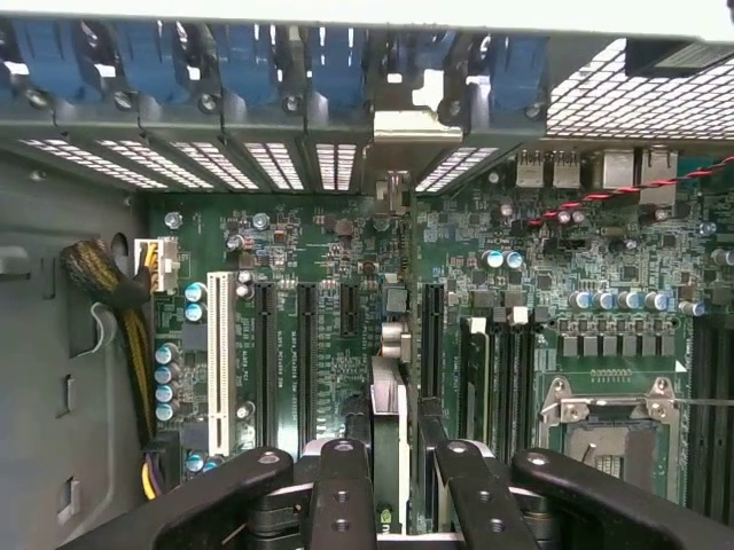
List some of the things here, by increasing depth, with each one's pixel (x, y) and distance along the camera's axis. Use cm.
- black cable bundle: [90, 265], 15.1 cm
- green computer motherboard: [535, 317], 21.1 cm
- red and black wire: [713, 169], 22.1 cm

